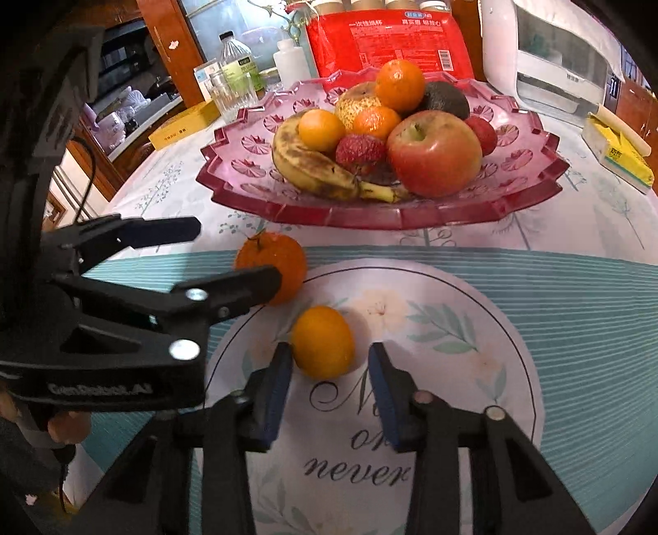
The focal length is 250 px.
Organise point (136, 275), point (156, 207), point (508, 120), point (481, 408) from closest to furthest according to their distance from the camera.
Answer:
point (481, 408)
point (508, 120)
point (136, 275)
point (156, 207)

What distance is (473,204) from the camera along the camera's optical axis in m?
0.08

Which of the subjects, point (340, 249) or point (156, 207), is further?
point (156, 207)

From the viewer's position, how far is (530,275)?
13.0 cm

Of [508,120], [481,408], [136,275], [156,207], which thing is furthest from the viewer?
[156,207]

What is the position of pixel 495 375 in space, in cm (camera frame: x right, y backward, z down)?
(8.9, -10.8, 5.0)

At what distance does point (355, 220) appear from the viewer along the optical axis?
88 millimetres

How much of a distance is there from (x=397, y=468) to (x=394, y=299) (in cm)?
9.5

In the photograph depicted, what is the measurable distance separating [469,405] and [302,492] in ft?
0.32

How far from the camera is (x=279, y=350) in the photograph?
0.371 ft

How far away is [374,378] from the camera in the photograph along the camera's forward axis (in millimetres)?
106

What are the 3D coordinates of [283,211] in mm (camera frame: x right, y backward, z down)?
(-18, -94, -28)

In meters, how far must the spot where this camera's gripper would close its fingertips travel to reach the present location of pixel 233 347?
0.07

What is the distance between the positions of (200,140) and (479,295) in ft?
1.66

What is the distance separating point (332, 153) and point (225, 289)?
131 mm

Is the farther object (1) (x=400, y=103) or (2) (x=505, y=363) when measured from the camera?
(1) (x=400, y=103)

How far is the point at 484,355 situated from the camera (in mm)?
115

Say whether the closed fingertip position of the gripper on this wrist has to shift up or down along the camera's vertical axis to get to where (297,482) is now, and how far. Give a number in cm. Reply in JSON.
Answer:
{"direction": "down", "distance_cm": 6.7}

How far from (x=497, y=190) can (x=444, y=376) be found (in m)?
0.11

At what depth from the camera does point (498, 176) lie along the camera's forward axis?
0.14m

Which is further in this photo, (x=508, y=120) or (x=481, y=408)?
(x=508, y=120)

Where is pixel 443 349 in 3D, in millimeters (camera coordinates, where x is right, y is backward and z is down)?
(61, -123, 36)

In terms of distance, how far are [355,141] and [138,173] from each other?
540mm

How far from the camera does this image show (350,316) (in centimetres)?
14.4

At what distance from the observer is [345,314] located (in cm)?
14.5

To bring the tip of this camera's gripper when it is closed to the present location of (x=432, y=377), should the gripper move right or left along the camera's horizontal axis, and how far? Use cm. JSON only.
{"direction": "right", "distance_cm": 5.2}

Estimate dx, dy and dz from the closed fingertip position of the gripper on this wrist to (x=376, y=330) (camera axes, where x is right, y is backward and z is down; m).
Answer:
(0.024, -0.007, -0.010)
